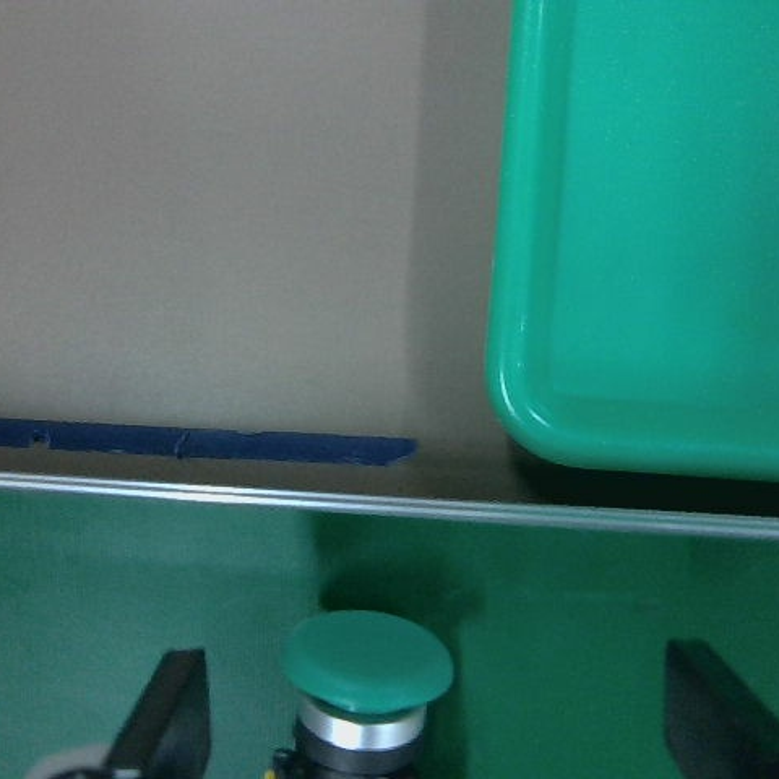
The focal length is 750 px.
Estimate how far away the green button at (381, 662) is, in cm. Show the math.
Real size ≈ 4.1 cm
Opposite edges: (284, 662), (451, 662)
Size in the image = 451 − 284 = 167 px
Depth = focal length × real size ÷ size in the image = 750 × 4.1 ÷ 167 = 18.4 cm
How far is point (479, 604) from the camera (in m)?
0.187
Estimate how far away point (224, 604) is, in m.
0.192
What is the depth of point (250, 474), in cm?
25.6
